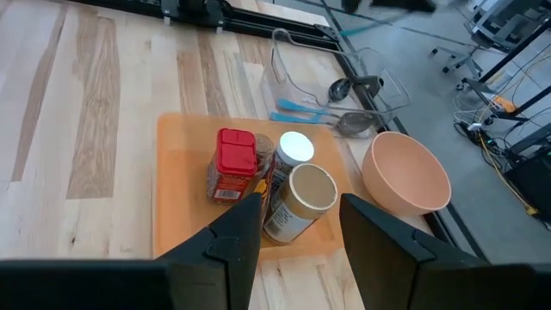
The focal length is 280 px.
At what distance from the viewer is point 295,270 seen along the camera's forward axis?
1.194 ft

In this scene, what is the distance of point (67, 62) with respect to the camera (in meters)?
0.432

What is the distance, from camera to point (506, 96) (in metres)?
2.941

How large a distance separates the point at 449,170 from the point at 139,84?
240.1 centimetres

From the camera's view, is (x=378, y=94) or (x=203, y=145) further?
(x=378, y=94)

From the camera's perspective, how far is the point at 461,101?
3064mm

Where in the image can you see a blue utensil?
(298, 118)

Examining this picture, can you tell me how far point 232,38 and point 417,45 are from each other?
12.241 ft

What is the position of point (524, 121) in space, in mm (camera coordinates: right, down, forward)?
(2482, -341, 2776)

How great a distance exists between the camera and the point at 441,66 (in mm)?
3436

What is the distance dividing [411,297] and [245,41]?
0.657 metres

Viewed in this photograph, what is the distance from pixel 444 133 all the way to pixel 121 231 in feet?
9.248

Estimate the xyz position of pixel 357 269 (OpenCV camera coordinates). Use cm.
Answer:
(2.6, 3.6, 8.9)

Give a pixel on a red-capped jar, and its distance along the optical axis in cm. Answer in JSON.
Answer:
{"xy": [236, 164], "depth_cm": 32.5}

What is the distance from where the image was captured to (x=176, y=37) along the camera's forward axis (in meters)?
0.563

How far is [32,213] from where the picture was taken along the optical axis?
297 millimetres

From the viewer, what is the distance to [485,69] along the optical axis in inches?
132.33

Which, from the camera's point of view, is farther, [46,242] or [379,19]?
[379,19]

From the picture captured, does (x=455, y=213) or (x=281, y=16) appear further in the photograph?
(x=455, y=213)
